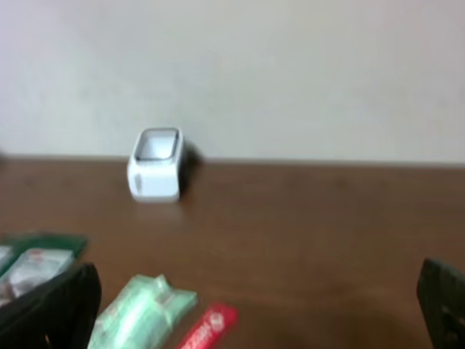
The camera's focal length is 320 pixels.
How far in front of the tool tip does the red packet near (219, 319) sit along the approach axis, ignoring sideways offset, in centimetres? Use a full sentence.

The along-axis distance from the fingertips to the red packet near (219, 319) works out to 17.7 centimetres.

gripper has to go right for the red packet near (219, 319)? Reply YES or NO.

NO

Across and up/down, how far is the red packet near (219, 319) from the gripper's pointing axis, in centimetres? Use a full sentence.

In the tool frame, pointing the fingers straight at the red packet near (219, 319) calls for a shift of 3.9 centimetres to the left and 22.1 centimetres down.

